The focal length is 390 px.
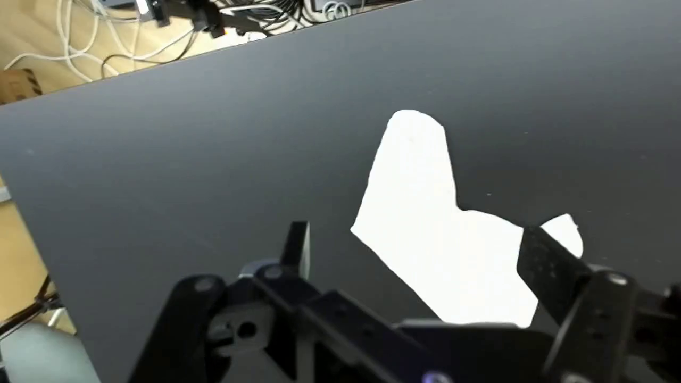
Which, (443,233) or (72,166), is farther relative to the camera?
(72,166)

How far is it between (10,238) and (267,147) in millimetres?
1310

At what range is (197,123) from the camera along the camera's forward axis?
482 mm

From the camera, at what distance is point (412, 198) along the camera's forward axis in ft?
1.460

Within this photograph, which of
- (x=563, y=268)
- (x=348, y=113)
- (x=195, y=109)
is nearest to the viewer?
(x=563, y=268)

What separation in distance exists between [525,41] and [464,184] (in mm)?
153

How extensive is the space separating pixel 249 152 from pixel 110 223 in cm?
26.0

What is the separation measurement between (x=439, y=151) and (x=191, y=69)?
0.302 metres

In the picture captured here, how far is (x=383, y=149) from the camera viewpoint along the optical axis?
1.421ft

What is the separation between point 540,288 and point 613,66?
32.1 centimetres

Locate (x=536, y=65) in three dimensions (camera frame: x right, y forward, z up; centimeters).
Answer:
(18.6, 37.6, 12.3)

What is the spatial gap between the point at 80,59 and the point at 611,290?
74.44 inches

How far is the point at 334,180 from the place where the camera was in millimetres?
464

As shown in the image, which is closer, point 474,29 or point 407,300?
point 474,29

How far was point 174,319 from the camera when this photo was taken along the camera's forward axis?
93mm

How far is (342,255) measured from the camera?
49.7 cm

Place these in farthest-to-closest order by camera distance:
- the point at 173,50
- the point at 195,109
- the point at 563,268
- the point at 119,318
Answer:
the point at 173,50 > the point at 119,318 > the point at 195,109 > the point at 563,268

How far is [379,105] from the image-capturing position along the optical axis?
42.2 centimetres

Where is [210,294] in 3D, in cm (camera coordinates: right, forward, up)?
(-3.4, 10.2, -2.7)

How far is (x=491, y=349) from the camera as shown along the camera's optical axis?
88 mm

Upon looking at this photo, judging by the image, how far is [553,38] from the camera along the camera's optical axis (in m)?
0.366

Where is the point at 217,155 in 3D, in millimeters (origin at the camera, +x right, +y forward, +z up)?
(-157, 490, 47)

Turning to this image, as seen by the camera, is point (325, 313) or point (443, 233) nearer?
point (325, 313)
